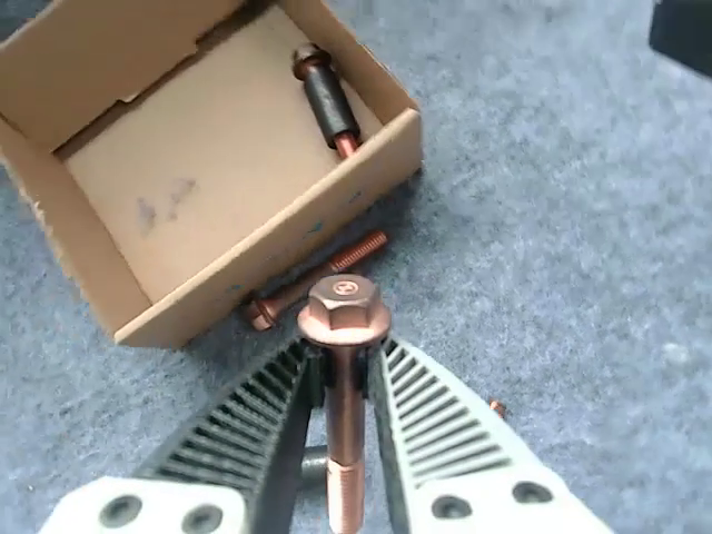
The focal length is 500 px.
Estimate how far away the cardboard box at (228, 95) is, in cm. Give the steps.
True span ≈ 15.3 cm
Edge pixels: (43, 226), (337, 19)
Span in pixels = √((337 − 43)² + (226 − 19)²) = 360 px
Depth = focal length × true span / span in pixels = 500 × 15.3 / 360 = 21.2 cm
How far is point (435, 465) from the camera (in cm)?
8.1
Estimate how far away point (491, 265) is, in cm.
23.1
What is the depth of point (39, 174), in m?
0.24
